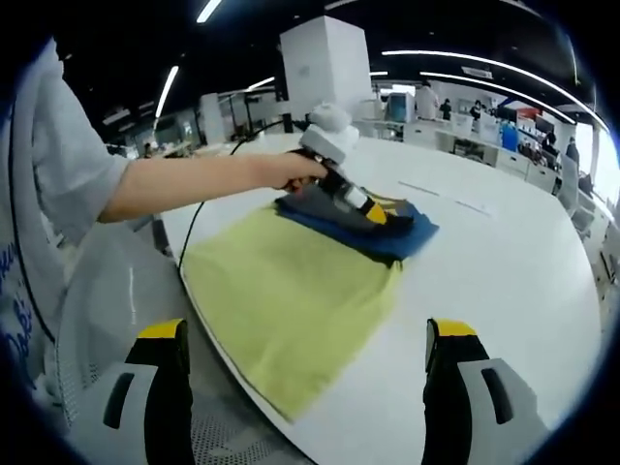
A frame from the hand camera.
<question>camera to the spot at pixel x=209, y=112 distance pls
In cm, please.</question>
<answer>About 480 cm.</answer>
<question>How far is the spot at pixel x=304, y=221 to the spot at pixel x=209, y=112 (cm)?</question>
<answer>631 cm or so.</answer>
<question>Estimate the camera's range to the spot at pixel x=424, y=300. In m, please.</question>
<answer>I'd say 0.22 m.</answer>
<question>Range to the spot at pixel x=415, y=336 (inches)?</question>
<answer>7 in, roughly.</answer>
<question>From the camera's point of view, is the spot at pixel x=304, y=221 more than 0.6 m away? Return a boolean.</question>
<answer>false</answer>
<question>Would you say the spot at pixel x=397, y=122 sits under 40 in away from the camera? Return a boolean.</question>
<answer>false</answer>
